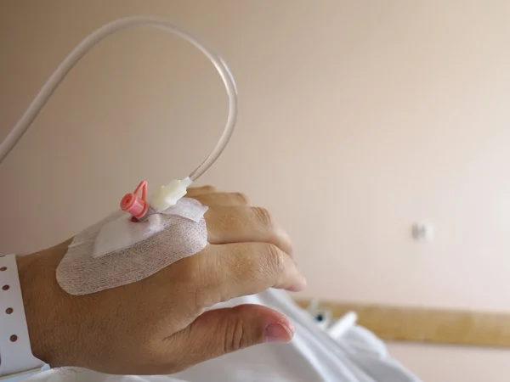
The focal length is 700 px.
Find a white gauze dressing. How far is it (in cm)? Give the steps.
Pixel: (132, 247)
Edges: (57, 276), (203, 220)
Apparent span = √((203 − 57)² + (276 − 220)²) = 156 px
True span ≈ 7.2 cm
Depth = focal length × true span / apparent span = 700 × 7.2 / 156 = 32.3 cm
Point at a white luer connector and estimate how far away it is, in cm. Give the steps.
Pixel: (169, 193)
Edges: (151, 206), (190, 179)
Apparent span = √((190 − 151)² + (206 − 179)²) = 47 px
True span ≈ 2.2 cm
Depth = focal length × true span / apparent span = 700 × 2.2 / 47 = 32.8 cm
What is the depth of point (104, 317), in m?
0.312
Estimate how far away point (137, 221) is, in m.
0.333
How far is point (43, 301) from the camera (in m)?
0.311
